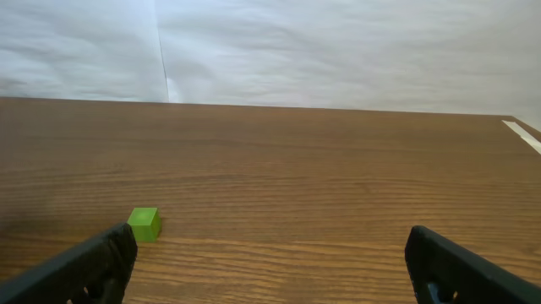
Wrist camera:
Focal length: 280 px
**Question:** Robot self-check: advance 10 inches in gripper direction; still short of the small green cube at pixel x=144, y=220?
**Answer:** no

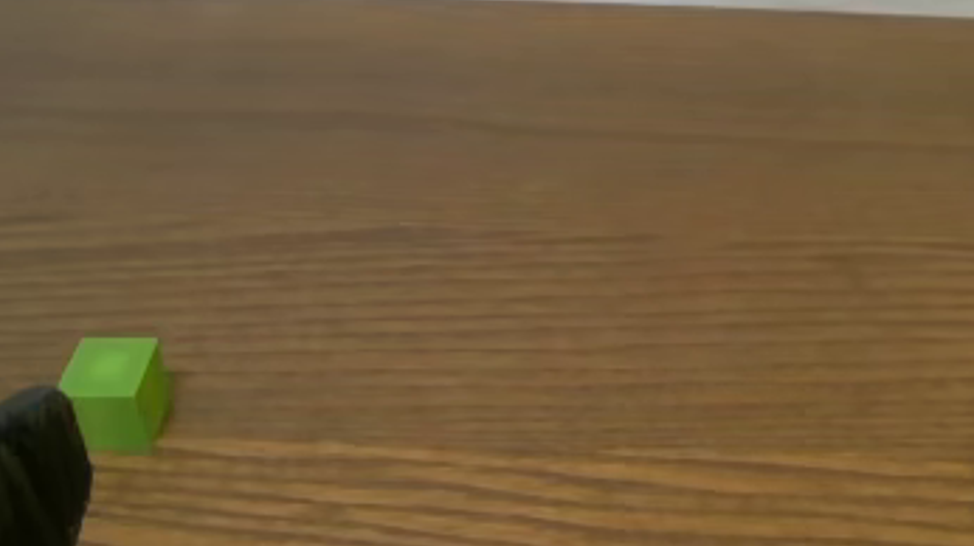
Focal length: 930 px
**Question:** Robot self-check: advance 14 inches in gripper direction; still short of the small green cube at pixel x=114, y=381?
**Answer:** no

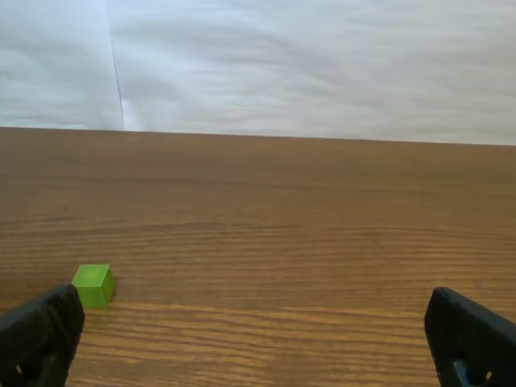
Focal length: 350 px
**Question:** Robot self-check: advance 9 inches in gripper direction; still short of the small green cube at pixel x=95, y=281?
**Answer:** no

